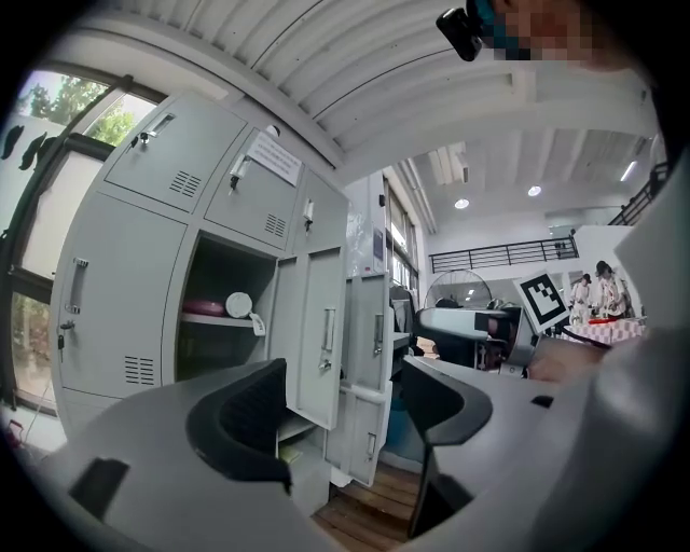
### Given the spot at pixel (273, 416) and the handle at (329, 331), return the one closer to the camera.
The spot at pixel (273, 416)

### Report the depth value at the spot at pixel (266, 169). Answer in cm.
About 48.2 cm

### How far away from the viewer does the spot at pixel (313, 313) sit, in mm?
About 388 mm

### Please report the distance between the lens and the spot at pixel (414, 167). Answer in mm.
About 3706 mm

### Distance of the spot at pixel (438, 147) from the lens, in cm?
About 108.3 cm

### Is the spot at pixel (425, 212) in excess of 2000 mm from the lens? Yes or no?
Yes

